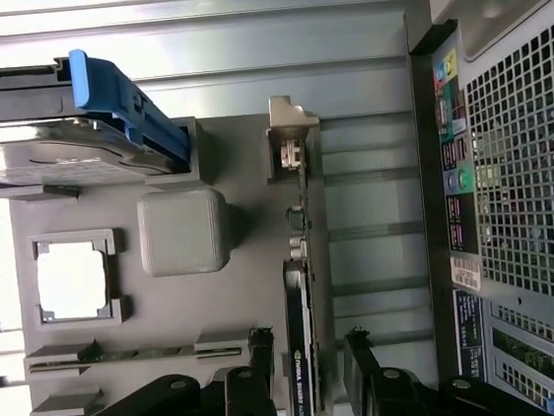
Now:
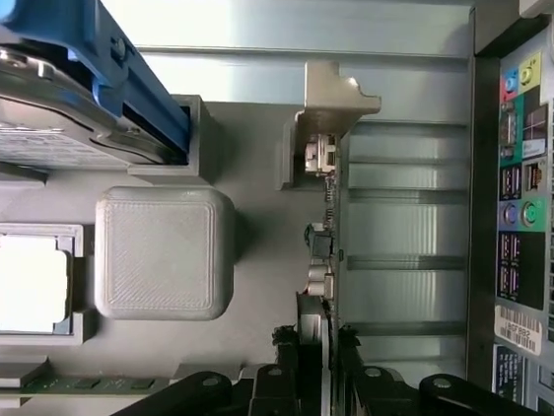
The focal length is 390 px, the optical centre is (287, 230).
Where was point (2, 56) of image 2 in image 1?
[75, 122]
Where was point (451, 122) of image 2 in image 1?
[400, 110]
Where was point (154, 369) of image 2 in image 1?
[180, 339]
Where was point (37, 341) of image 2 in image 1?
[86, 325]
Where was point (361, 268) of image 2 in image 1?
[340, 240]
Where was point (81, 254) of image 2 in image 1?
[113, 252]
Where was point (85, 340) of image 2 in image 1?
[123, 321]
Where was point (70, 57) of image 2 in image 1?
[113, 117]
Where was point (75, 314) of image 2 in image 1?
[113, 301]
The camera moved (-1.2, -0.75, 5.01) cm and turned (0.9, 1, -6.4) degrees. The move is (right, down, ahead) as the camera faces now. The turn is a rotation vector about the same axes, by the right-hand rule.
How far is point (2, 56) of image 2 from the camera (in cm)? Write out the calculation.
In image 1: (75, 122)
Lens distortion: small
Corrected for the turn = (75, 122) rotated by (-0.9, -1, 6.4) degrees = (80, 104)
Parallax in x = 80 - 2 = 78 px
Pixels from centre = 80 - 287 = -207 px
Depth = (focal length · move right - pixels from centre · move ahead) / parallax = (390 · (-1.2) - (-207) · 5.01) / 78 = (-468 - (-1037.07)) / 78 = 569.07 / 78 = 7.3 cm
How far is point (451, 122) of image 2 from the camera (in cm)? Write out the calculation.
In image 1: (400, 110)
Lens distortion: small
Corrected for the turn = (400, 110) rotated by (-0.9, -1, 6.4) degrees = (404, 130)
Parallax in x = 404 - 451 = -47 px
Pixels from centre = 404 - 287 = 117 px
Depth = (focal length · move right - pixels from centre · move ahead) / parallax = (390 · (-1.2) - 117 · 5.01) / (-47) = (-468 - 586.17) / (-47) = -1054.17 / (-47) = 22.4 cm
